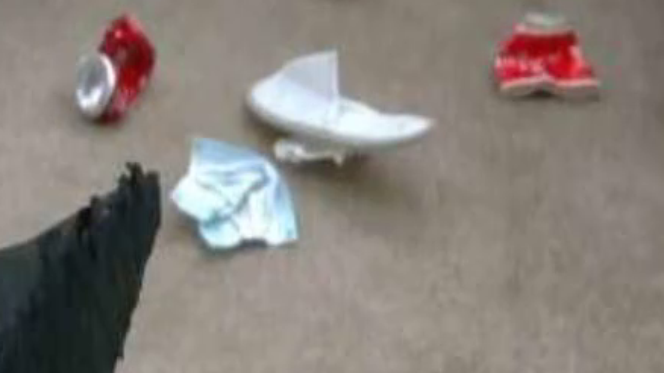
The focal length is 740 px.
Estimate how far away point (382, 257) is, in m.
0.74
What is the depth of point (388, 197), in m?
0.82
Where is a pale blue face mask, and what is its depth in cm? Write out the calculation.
Pixel: (234, 193)
Endpoints: (229, 145), (237, 246)
Apparent size = √((237 − 229)² + (246 − 145)²) = 101 px
True size ≈ 10.4 cm
Depth = focal length × true size / apparent size = 740 × 10.4 / 101 = 76.2 cm
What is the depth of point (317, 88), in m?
0.87
